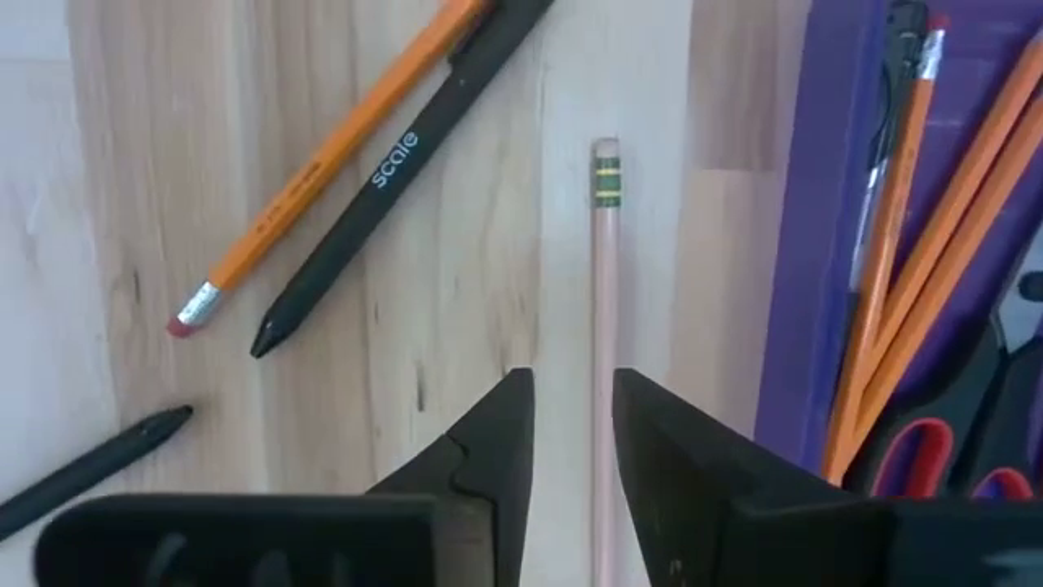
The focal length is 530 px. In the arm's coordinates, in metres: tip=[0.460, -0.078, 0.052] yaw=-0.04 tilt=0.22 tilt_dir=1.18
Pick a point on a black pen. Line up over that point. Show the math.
Black pen: at (486, 48)
Where the gripper would land: (543, 328)
Gap right in the picture ≈ -0.017 m
Gap up in the picture ≈ 0.081 m
Picture right, in the arm's axes = (cos(yaw), sin(yaw)) = (cos(-0.04), sin(-0.04)) = (0.999, -0.040)
Picture up, in the arm's axes = (-sin(yaw), cos(yaw)) = (0.040, 0.999)
Move = gap right · picture right + gap up · picture up = -0.017 · (0.999, -0.040) + 0.081 · (0.040, 0.999) = (-0.014, 0.082) m
Target = tip + move = (0.460, -0.078) + (-0.014, 0.082) = (0.446, 0.004) m
Length of the move = √((-0.014)² + 0.082²) = 0.083 m
Lined up before the move (within 0.02 m)? 0.083 ≥ 0.02, so no
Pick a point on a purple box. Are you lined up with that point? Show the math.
Purple box: at (994, 26)
Where the gripper would land: (543, 328)
Gap right in the picture ≈ 0.136 m
Gap up in the picture ≈ 0.093 m
Picture right, in the arm's axes = (cos(yaw), sin(yaw)) = (cos(-0.04), sin(-0.04)) = (0.999, -0.040)
Picture up, in the arm's axes = (-sin(yaw), cos(yaw)) = (0.040, 0.999)
Move = gap right · picture right + gap up · picture up = 0.136 · (0.999, -0.040) + 0.093 · (0.040, 0.999) = (0.140, 0.087) m
Target = tip + move = (0.460, -0.078) + (0.140, 0.087) = (0.600, 0.009) m
Length of the move = √(0.140² + 0.087²) = 0.165 m
Lined up (within 0.02 m)? 0.165 ≥ 0.02, so no
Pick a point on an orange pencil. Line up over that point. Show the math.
Orange pencil: at (396, 88)
Where the gripper would land: (543, 328)
Gap right in the picture ≈ -0.042 m
Gap up in the picture ≈ 0.070 m
Picture right, in the arm's axes = (cos(yaw), sin(yaw)) = (cos(-0.04), sin(-0.04)) = (0.999, -0.040)
Picture up, in the arm's axes = (-sin(yaw), cos(yaw)) = (0.040, 0.999)
Move = gap right · picture right + gap up · picture up = -0.042 · (0.999, -0.040) + 0.070 · (0.040, 0.999) = (-0.039, 0.072) m
Target = tip + move = (0.460, -0.078) + (-0.039, 0.072) = (0.421, -0.006) m
Length of the move = √((-0.039)² + 0.072²) = 0.082 m
Lined up before the move (within 0.02 m)? 0.082 ≥ 0.02, so no
